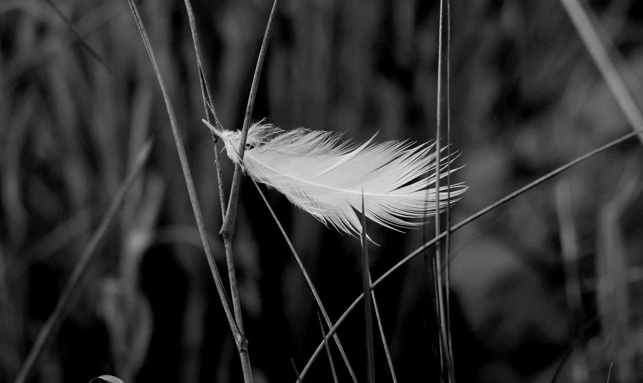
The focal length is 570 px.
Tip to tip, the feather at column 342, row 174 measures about 6.6 centimeters.
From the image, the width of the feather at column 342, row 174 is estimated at 2.1 centimeters.
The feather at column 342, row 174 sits 14.4 centimeters from the camera.
